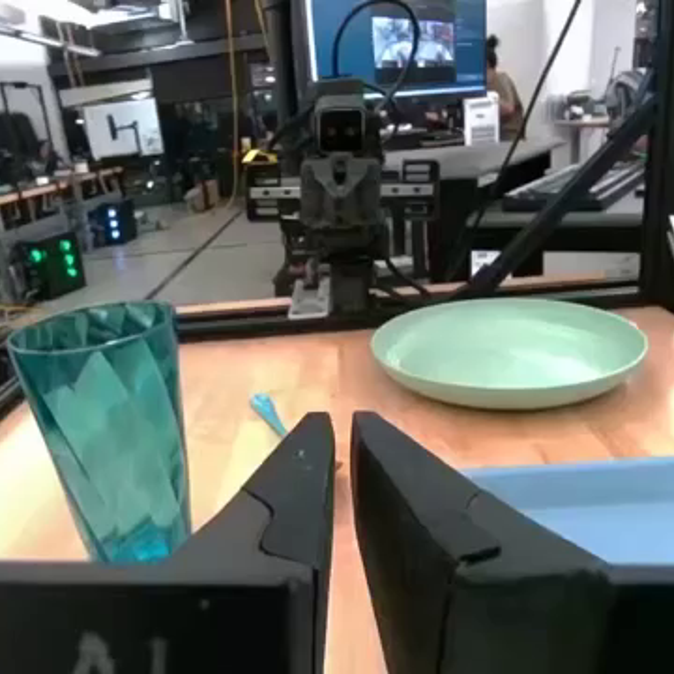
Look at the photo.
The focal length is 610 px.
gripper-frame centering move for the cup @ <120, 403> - Left 9.3 cm and down 8.0 cm.
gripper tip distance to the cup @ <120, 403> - 22.2 cm.
